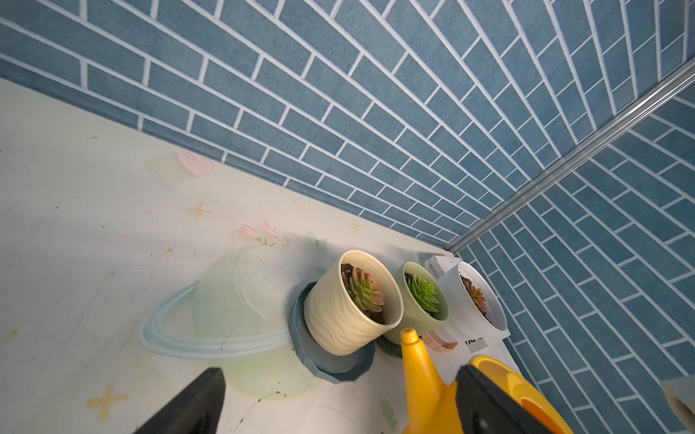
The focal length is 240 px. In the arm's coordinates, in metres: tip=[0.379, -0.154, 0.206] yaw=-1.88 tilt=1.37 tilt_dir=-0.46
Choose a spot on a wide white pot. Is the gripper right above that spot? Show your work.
Wide white pot: pixel (455, 300)
Where the gripper would land: below the picture
Gap right in the picture ≈ 0.310 m
Gap up in the picture ≈ 0.202 m
Picture right, in the arm's axes = (cos(yaw), sin(yaw)) = (cos(-1.88), sin(-1.88)) = (-0.304, -0.953)
Picture up, in the arm's axes = (-sin(yaw), cos(yaw)) = (0.953, -0.304)
Move = gap right × picture right + gap up × picture up = 0.310 × (-0.304, -0.953) + 0.202 × (0.953, -0.304) = (0.098, -0.357) m
New position = tip + move = (0.379, -0.154) + (0.098, -0.357) = (0.477, -0.511) m
Distance to move = √(0.098² + (-0.357)²) = 0.370 m
Lined up (within 0.02 m)? 0.370 ≥ 0.02, so no
